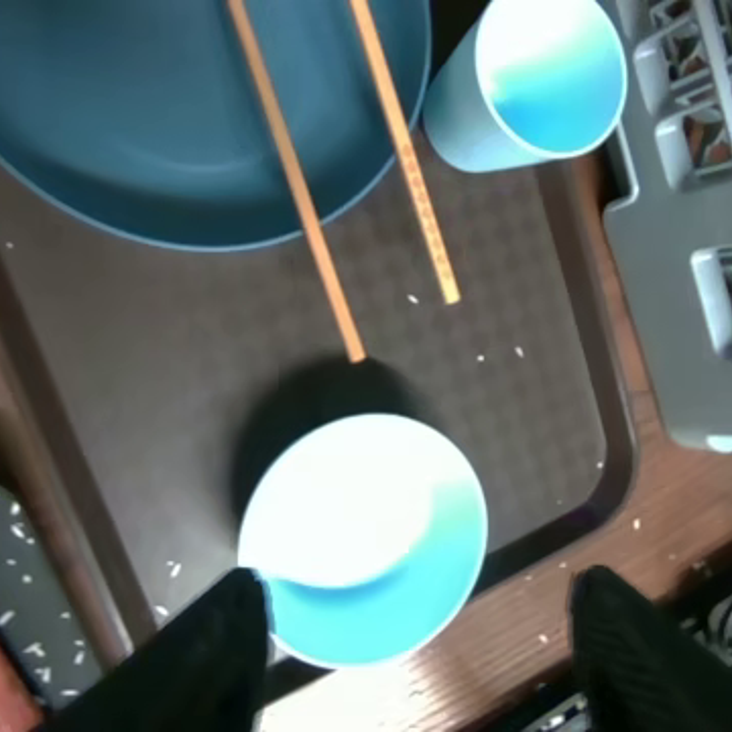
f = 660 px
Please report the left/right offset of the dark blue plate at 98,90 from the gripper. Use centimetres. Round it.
14 centimetres to the left.
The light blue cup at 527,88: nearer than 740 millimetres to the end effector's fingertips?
Yes.
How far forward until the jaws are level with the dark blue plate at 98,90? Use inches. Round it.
Approx. 10 inches.
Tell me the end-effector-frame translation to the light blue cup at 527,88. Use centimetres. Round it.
6 centimetres to the right, 5 centimetres up, 29 centimetres forward.
